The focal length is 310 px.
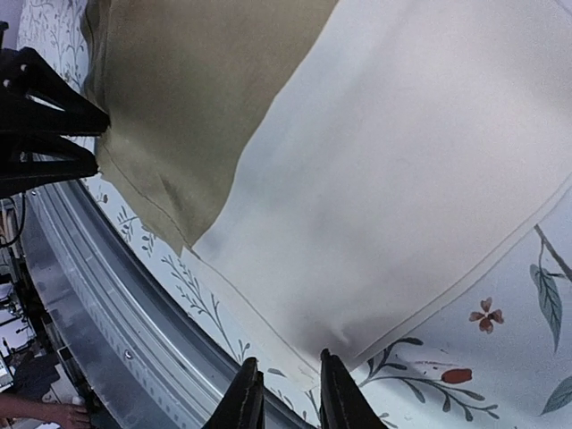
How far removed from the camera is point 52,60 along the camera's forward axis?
0.706 feet

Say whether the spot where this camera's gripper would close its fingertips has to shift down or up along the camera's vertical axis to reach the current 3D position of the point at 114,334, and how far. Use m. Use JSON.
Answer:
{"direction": "down", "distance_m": 0.063}

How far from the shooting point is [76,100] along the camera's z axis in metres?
0.14

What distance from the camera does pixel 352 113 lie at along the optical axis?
0.08 m

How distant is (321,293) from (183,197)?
6.8 centimetres

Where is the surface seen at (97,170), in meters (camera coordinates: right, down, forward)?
(-0.120, -0.027, 0.167)

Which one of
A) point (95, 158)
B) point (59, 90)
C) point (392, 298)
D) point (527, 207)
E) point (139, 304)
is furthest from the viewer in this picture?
point (139, 304)

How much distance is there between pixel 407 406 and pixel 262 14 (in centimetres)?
14.6

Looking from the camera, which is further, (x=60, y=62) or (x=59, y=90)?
(x=60, y=62)

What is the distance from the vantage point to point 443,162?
2.73 inches

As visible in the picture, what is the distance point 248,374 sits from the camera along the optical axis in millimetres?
80

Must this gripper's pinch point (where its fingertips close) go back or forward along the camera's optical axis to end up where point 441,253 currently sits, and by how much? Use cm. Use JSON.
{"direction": "back", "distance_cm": 1.7}

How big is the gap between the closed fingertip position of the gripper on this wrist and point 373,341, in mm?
29

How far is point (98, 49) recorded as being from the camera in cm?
13.7

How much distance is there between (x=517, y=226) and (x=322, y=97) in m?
0.06

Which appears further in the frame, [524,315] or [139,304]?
[139,304]

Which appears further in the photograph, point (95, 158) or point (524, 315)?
point (95, 158)

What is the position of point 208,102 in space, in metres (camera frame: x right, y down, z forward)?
(-0.028, -0.040, 0.102)

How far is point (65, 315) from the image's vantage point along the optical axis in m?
0.40

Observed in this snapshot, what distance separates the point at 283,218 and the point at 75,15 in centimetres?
24.8

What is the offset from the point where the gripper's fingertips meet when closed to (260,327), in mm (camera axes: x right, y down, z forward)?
(-13, -4, 28)

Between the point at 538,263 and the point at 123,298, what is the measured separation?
0.25 metres

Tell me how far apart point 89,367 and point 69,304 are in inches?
6.71

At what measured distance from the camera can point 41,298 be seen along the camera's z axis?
0.58 metres

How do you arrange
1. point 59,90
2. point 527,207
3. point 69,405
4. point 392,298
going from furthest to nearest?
point 69,405
point 59,90
point 392,298
point 527,207

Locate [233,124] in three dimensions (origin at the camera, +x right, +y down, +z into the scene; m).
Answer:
(-0.018, -0.030, 0.099)

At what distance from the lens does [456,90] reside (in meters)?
0.06
